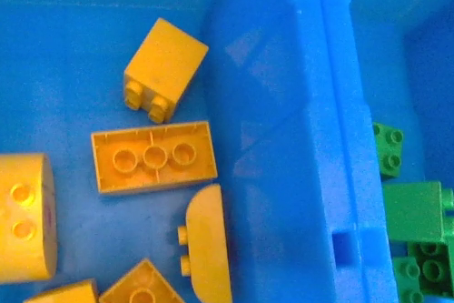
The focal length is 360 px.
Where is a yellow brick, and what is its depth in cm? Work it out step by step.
Position in the image: (166, 62)
Edges: (140, 106), (183, 32)
Span in the image = sqrt((183 - 140)**2 + (106 - 32)**2) = 86 px
True span ~ 4.6 cm
Distance = focal length * true span / span in the image = 360 * 4.6 / 86 = 19.3 cm
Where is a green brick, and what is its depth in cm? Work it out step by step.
Position in the image: (416, 206)
Edges: (418, 182), (420, 242)
Span in the image = sqrt((420 - 418)**2 + (242 - 182)**2) = 60 px
True span ~ 3.2 cm
Distance = focal length * true span / span in the image = 360 * 3.2 / 60 = 19.2 cm
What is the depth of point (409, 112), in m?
0.25
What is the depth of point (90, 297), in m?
0.16
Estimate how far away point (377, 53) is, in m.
0.25
